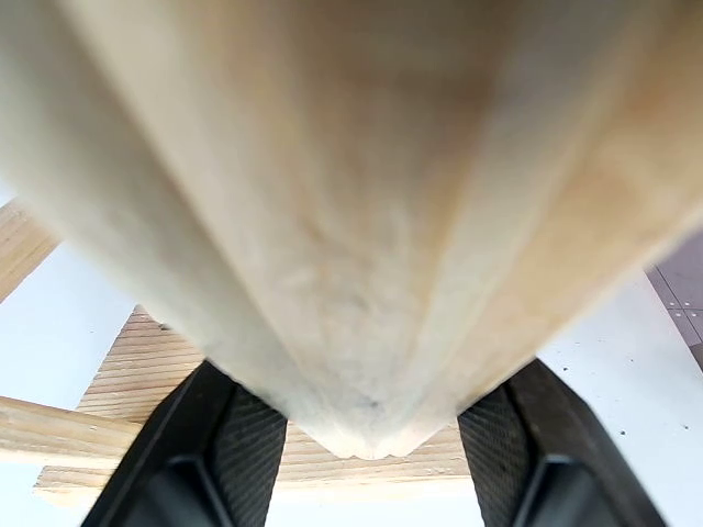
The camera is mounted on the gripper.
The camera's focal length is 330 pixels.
Need depth of point (101,171) from the camera. -> 4.5 centimeters
I want to know how far point (643,237) is from the camera. -> 4.7 centimeters
How far back from the lens is point (639,66)? -> 3.5 centimeters
From where this photo was taken, how far away is point (516,96)? -> 3.6 centimeters
Tell me the distance from the viewpoint to point (387,188). -> 4.1 centimeters
